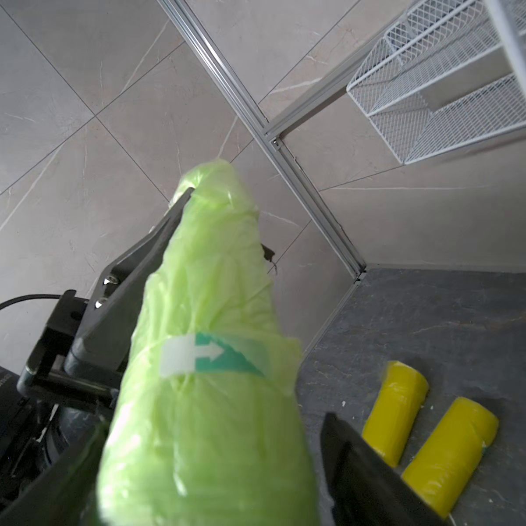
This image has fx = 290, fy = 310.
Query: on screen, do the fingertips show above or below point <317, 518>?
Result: Above
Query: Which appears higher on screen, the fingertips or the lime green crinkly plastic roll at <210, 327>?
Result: The lime green crinkly plastic roll at <210, 327>
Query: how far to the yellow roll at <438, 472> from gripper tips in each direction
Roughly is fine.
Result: Right: 25 centimetres, down: 27 centimetres and forward: 15 centimetres
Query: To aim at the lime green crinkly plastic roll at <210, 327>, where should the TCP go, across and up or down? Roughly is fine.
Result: Left: 0 centimetres and up: 4 centimetres
